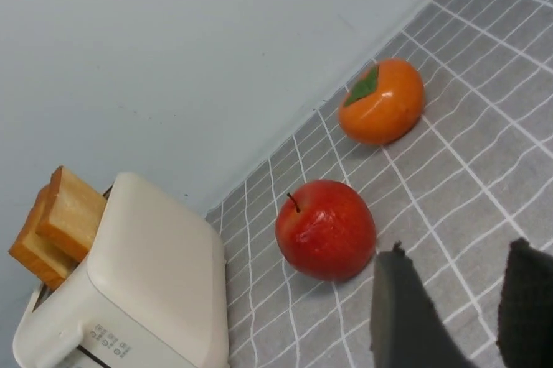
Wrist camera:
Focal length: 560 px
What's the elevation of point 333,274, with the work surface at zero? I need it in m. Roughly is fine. Approx. 0.02 m.
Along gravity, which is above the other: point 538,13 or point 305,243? Point 305,243.
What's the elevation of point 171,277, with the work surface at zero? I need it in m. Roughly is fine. Approx. 0.09 m.
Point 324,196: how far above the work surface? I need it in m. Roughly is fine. Approx. 0.07 m.
